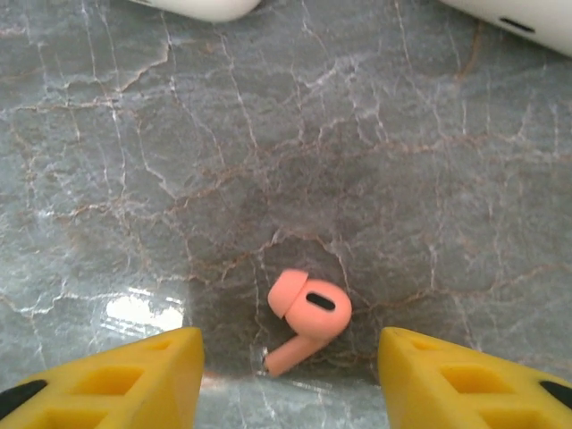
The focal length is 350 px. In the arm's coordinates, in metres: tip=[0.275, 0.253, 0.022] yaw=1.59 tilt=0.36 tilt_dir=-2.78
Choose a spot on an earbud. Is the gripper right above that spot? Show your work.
Earbud: pixel (315, 307)
Spot straight below the gripper: (292, 338)
Error right in the picture ≈ 0.007 m
Error up in the picture ≈ 0.012 m
Picture right, in the arm's axes = (cos(yaw), sin(yaw)) = (cos(1.59), sin(1.59)) = (-0.019, 1.000)
Picture up, in the arm's axes = (-sin(yaw), cos(yaw)) = (-1.000, -0.019)
Move = error right · picture right + error up · picture up = 0.007 · (-0.019, 1.000) + 0.012 · (-1.000, -0.019) = (-0.012, 0.007) m
New position = tip + move = (0.275, 0.253) + (-0.012, 0.007) = (0.263, 0.260) m
Distance to move = √((-0.012)² + 0.007²) = 0.014 m
Lined up (within 0.02 m)? 0.014 < 0.02, so yes
